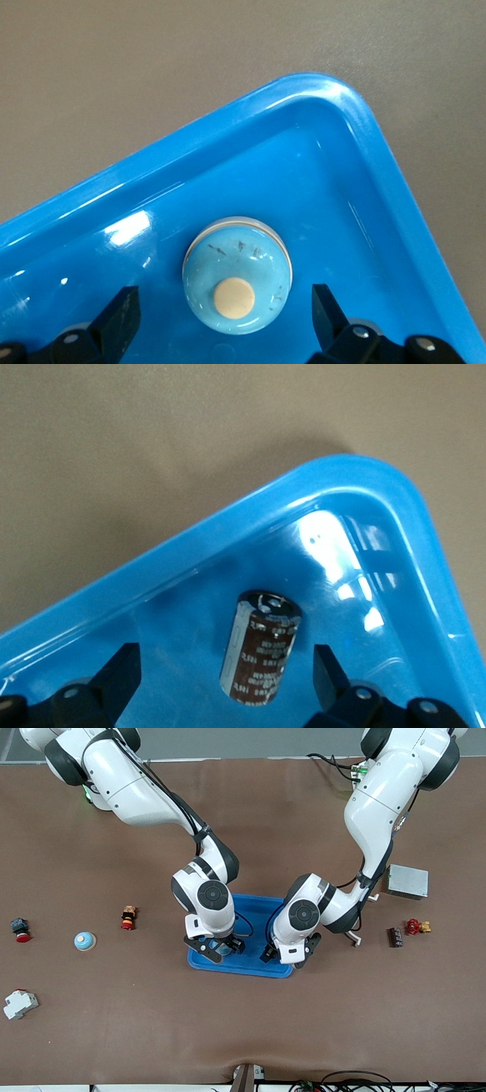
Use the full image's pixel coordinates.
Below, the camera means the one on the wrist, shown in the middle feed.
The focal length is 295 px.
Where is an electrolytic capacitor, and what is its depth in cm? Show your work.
Position in the image: (260, 649)
Opposite edges: (242, 703), (274, 594)
Size in the image = sqrt((274 - 242)**2 + (703 - 594)**2) = 114 px
Real size ~ 5.2 cm
Distance from the camera = focal length * real size / size in the image = 295 * 5.2 / 114 = 13.5 cm
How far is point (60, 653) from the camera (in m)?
0.15
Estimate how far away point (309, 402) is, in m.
0.13
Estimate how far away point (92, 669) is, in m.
0.16
